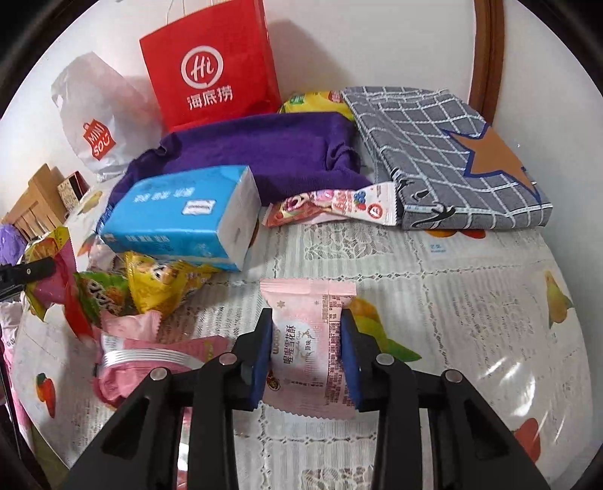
- Quick one: the point at <201, 282> or the point at <328, 339>, which is farther out from the camera?
= point at <201, 282>
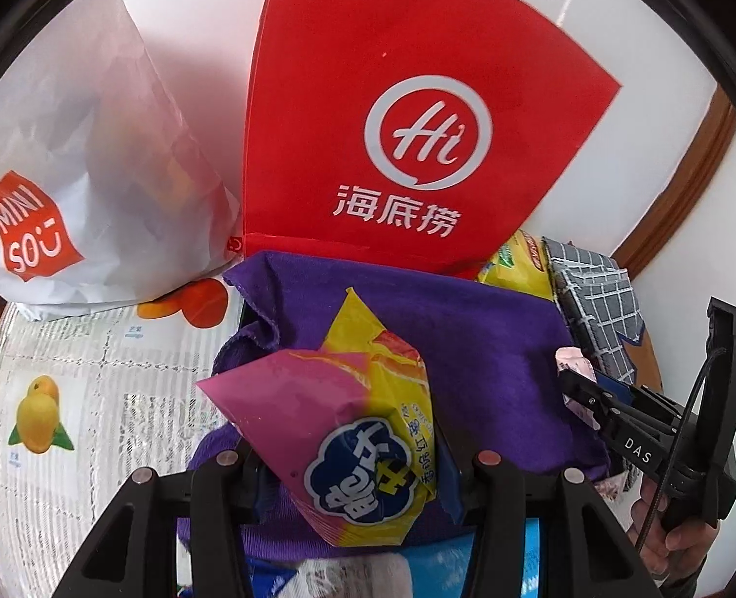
- Quick one: the point at <412, 551> or the point at <110, 367>, which is farther out from the camera?
= point at <110, 367>
